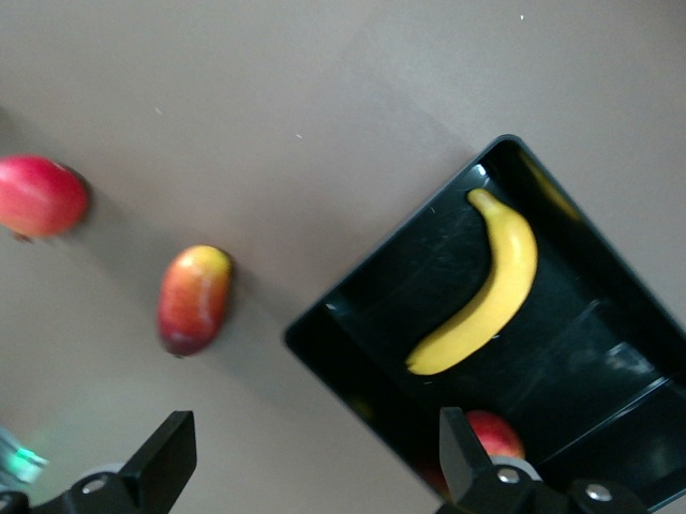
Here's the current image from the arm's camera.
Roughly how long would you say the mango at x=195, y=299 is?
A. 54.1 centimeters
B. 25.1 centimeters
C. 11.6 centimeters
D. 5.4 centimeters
C.
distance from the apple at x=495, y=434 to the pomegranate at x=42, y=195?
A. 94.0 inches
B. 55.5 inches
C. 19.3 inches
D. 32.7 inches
C.
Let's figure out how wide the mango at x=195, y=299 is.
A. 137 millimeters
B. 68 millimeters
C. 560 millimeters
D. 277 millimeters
B.
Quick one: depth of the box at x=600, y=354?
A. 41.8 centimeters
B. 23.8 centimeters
A.
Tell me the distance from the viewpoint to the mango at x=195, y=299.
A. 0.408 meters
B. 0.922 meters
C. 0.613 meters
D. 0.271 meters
A.
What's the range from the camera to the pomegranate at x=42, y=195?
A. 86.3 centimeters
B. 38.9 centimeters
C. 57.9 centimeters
B.
